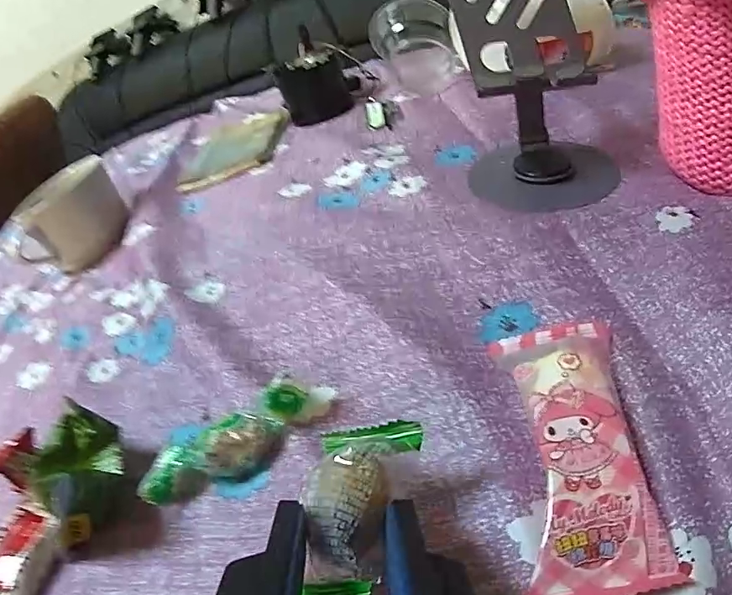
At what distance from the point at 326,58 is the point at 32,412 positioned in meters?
0.35

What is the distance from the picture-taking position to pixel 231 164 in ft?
1.32

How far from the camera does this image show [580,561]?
0.332 feet

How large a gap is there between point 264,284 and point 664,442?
188mm

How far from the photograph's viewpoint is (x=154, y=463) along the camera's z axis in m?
0.18

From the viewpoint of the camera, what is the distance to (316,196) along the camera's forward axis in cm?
30.8

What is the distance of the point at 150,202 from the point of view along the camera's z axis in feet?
1.26

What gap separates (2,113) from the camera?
4.695 ft

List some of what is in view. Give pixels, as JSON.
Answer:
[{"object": "clear candy", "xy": [344, 507]}]

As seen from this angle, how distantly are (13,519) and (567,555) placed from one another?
8.00 inches

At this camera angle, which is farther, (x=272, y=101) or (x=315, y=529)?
(x=272, y=101)

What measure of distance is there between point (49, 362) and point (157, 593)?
0.612ft

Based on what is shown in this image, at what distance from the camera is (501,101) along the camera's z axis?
348mm

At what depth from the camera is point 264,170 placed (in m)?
0.38

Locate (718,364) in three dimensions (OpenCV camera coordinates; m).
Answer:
(0.114, 0.016, 0.138)

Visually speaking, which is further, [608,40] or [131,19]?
[131,19]

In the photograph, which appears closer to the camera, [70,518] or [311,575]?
[311,575]

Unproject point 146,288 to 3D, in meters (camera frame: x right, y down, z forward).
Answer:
(-0.124, -0.008, 0.277)
